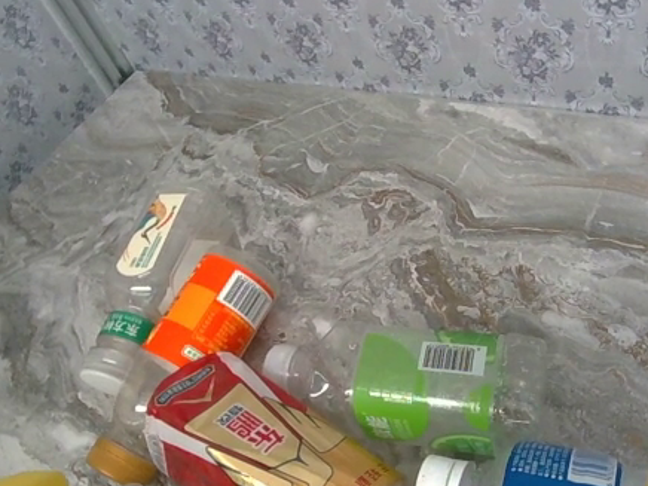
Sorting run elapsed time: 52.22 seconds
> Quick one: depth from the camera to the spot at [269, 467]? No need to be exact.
Roughly 273 mm.
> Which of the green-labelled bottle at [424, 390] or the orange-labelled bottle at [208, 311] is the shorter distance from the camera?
The nearer one is the green-labelled bottle.
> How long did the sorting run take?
52.22 seconds
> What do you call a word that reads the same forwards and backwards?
A palindrome
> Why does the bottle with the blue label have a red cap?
Its cap is white, not red.
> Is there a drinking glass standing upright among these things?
No, there is no drinking glass standing here.
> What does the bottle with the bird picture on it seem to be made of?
It seems to be made of clear plastic.
